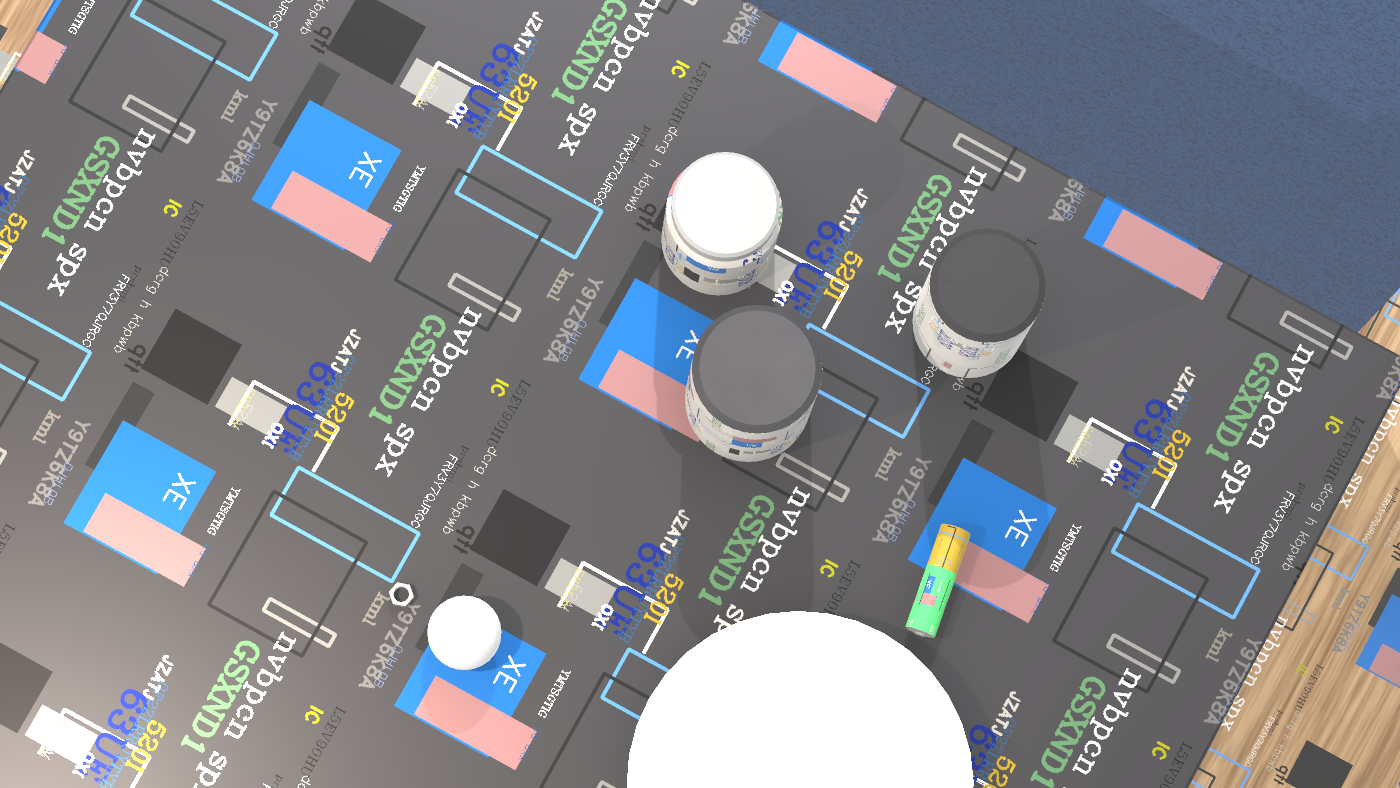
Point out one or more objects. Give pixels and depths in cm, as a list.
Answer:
- can (978,303): 270.4 cm

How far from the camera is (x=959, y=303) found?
2.704 metres

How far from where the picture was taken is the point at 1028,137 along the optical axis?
3.519 metres

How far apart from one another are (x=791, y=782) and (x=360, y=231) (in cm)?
41.2

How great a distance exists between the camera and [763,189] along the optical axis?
272.8 cm

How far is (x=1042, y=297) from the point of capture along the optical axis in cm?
270.9

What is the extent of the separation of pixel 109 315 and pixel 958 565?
519mm

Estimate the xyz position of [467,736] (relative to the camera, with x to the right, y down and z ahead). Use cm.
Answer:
(-13.5, 19.9, 277.2)

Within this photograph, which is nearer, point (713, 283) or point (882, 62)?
point (713, 283)

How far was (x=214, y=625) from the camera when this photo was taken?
9.110 ft

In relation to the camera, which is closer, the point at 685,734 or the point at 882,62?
the point at 685,734

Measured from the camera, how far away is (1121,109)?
10.918 feet

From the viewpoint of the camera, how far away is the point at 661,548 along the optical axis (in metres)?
2.796

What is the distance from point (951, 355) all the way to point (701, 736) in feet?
0.867

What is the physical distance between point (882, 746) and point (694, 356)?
260 millimetres

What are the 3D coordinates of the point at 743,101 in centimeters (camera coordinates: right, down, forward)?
(2.6, -17.4, 284.4)

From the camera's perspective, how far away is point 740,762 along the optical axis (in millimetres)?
2772
